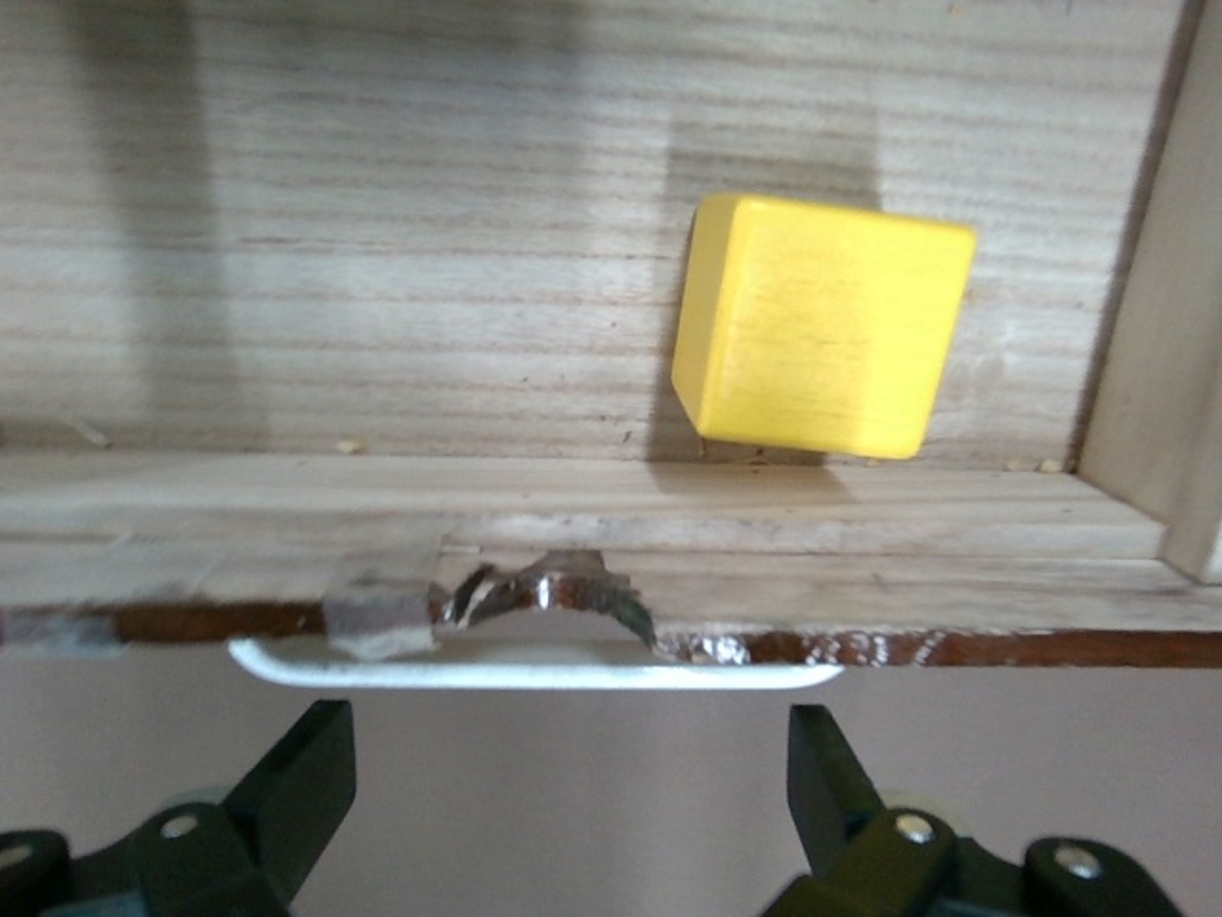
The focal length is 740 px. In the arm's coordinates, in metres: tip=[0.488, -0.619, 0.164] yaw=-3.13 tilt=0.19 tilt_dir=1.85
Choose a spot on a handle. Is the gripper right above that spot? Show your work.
Handle: pixel (533, 663)
Going straight down, the gripper lands at: (572, 608)
Error right in the picture ≈ -0.013 m
Error up in the picture ≈ -0.023 m
Picture right, in the arm's axes = (cos(yaw), sin(yaw)) = (cos(-3.13), sin(-3.13)) = (-1.000, -0.012)
Picture up, in the arm's axes = (-sin(yaw), cos(yaw)) = (0.012, -1.000)
Move = error right * picture right + error up * picture up = -0.013 * (-1.000, -0.012) + (-0.023) * (0.012, -1.000) = (0.013, 0.023) m
Goal = tip + move = (0.488, -0.619) + (0.013, 0.023) = (0.501, -0.596) m
Distance to move = sqrt(0.013^2 + 0.023^2) = 0.026 m
Lined up (within 0.02 m)? 0.026 >= 0.02, so no
